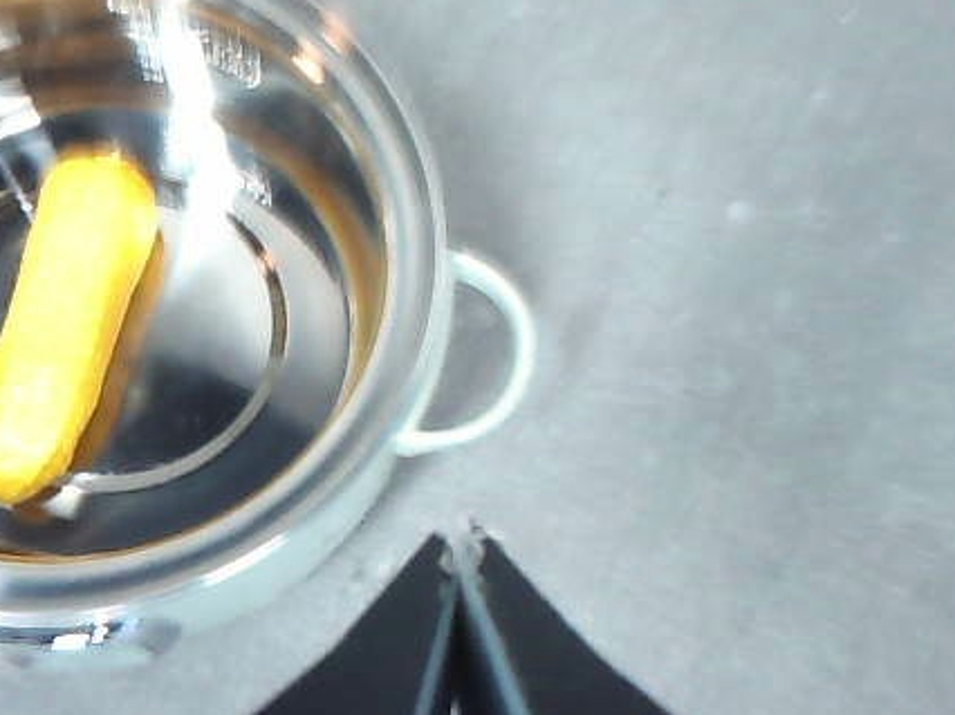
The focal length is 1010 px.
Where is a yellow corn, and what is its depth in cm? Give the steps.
Pixel: (68, 323)
Edges: (12, 507), (119, 150)
Apparent size = √((119 − 12)² + (507 − 150)²) = 373 px
True size ≈ 13.4 cm
Distance = focal length × true size ÷ apparent size = 1010 × 13.4 ÷ 373 = 36.3 cm
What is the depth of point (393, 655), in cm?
9.4
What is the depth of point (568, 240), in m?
0.496
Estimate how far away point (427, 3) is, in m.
0.518
